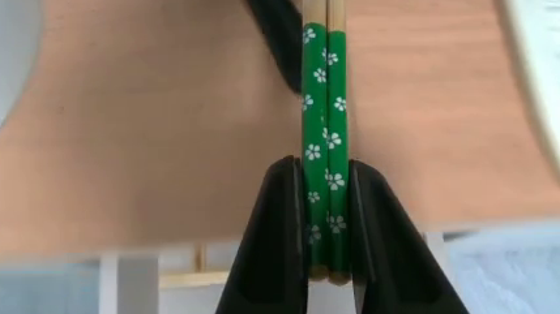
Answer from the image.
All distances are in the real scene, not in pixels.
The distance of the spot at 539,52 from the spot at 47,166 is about 0.244 m.
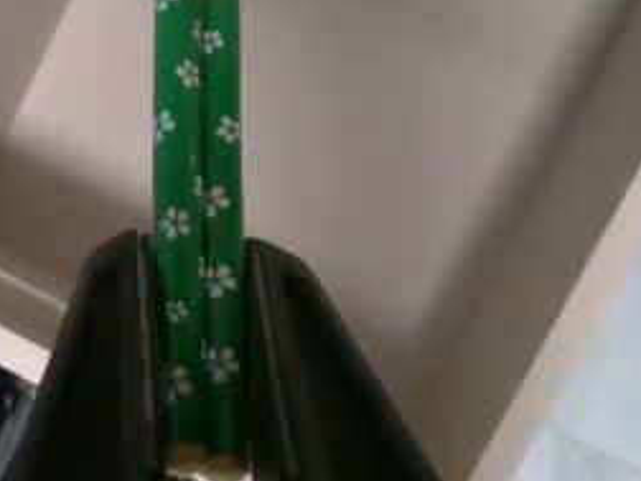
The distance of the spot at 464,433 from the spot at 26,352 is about 0.237 m.
